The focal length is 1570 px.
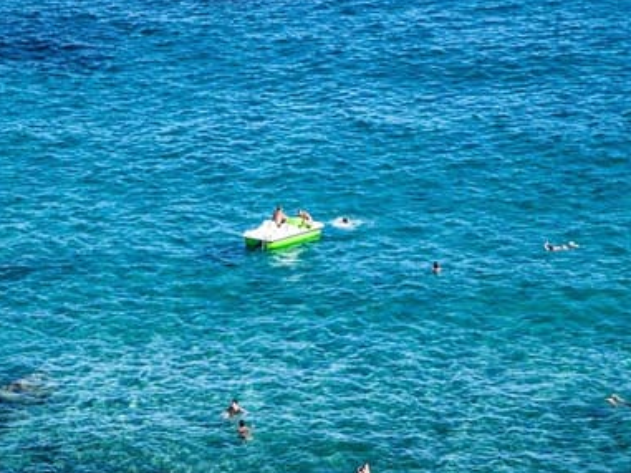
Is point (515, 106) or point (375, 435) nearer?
point (375, 435)

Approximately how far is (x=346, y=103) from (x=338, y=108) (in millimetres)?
652

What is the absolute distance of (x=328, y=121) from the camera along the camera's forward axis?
251 feet

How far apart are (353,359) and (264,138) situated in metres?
20.8

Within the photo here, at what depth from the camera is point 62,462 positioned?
49945mm

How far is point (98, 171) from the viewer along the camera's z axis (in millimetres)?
71502

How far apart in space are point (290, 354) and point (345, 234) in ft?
34.1

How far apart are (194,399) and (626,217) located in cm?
2276

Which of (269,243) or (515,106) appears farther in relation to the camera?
(515,106)

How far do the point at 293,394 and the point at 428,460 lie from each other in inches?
241

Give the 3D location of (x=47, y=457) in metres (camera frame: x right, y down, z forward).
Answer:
(-8.70, 7.18, 50.22)

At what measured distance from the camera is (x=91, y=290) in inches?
2420

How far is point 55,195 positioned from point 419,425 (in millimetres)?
24159

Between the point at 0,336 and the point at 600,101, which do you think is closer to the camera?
the point at 0,336

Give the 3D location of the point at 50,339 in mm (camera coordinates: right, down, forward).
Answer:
(-9884, 3863, 57850)

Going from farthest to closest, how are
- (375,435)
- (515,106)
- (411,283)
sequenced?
(515,106), (411,283), (375,435)

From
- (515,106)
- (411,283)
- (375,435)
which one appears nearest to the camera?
(375,435)

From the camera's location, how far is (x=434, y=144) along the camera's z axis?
73938mm

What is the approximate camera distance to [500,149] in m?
73.3

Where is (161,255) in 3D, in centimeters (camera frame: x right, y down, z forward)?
(-633, 78, 6413)

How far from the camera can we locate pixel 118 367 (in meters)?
55.9

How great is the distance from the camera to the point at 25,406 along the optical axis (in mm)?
53244

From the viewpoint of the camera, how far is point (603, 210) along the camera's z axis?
67719mm
